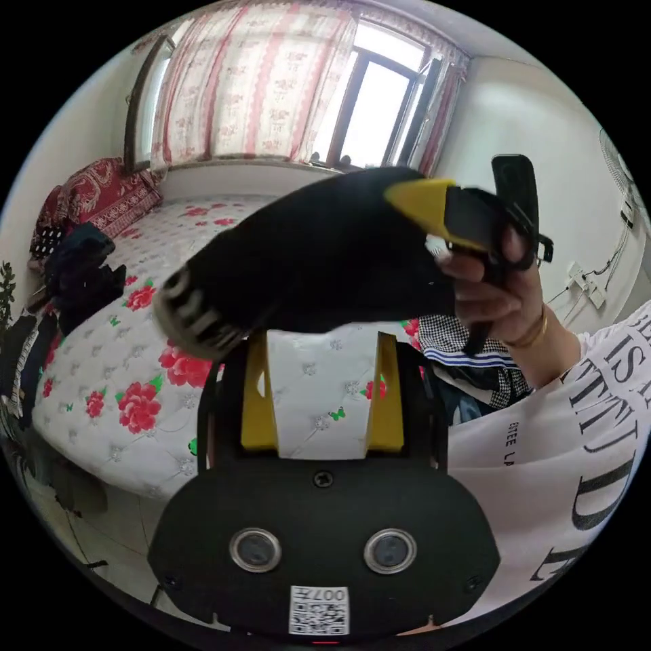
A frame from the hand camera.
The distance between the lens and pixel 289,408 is 44.2 centimetres.
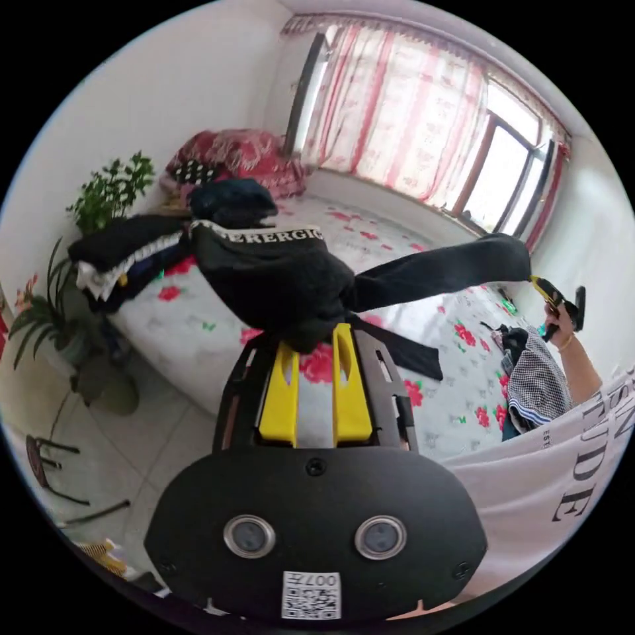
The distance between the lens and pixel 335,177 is 184.0 centimetres.
